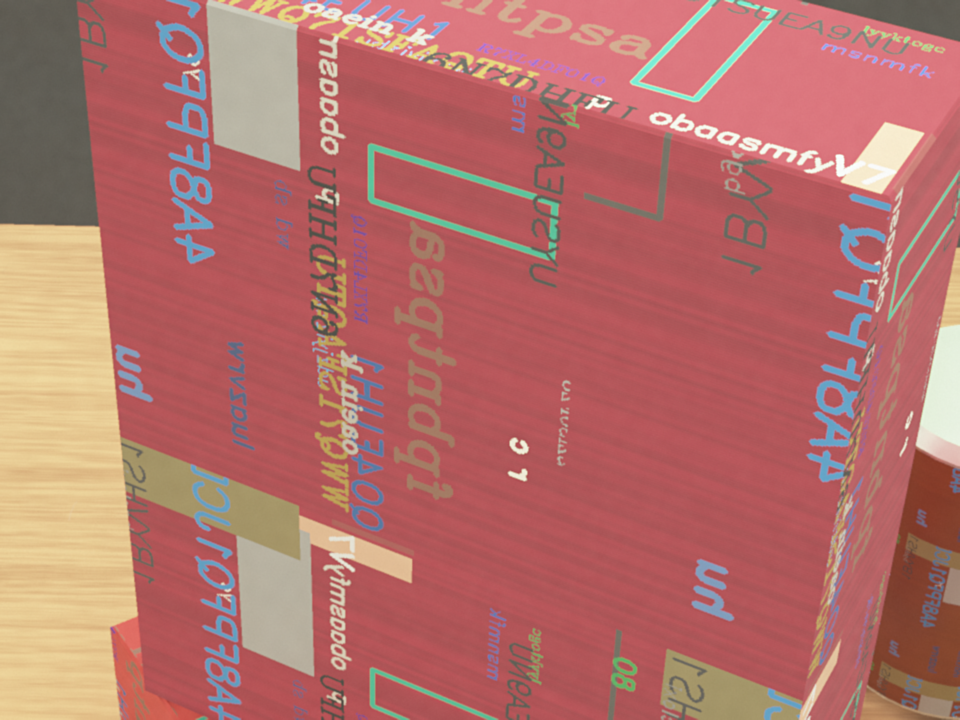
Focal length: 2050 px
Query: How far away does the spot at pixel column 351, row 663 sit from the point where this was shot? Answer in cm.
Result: 48.6 cm.
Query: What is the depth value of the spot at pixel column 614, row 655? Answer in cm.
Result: 44.1 cm.
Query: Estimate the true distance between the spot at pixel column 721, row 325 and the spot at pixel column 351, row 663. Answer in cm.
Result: 15.2 cm.
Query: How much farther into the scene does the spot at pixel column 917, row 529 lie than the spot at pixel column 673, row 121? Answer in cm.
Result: 25.5 cm.
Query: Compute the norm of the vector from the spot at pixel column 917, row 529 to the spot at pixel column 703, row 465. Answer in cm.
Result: 24.1 cm.
